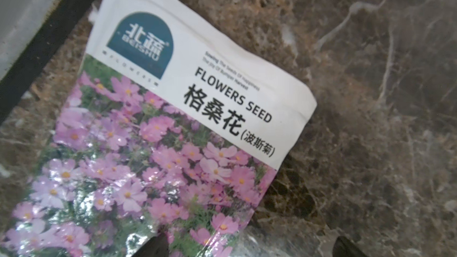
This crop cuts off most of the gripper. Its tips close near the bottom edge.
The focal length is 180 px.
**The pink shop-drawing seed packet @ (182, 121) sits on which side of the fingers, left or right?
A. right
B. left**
B

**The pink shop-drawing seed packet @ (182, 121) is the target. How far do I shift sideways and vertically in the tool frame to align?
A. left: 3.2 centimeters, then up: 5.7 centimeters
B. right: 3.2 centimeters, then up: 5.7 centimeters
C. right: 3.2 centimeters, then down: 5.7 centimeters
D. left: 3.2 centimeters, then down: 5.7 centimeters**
A

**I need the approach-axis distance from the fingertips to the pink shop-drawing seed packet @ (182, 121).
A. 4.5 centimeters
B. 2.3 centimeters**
B

